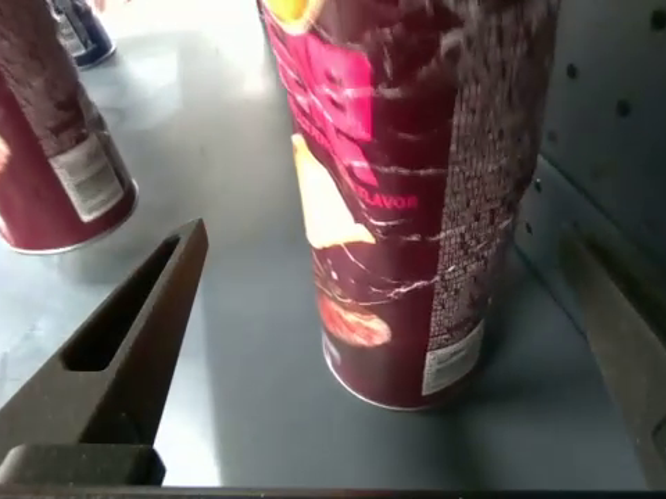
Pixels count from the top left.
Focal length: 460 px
Give the pixel coordinates of a dark red can. Write n/a for anything that's not in the picture.
[410, 208]
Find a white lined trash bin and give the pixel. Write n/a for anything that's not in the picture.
n/a
the depth at the surface at [257, 136] in centimetres? Roughly is fine. Don't use digits.
Thirty-two centimetres
From where this photo was taken, how far away is the surface at [75, 286] in centimetres? Roughly is fine. Don't use digits.
Twenty-five centimetres
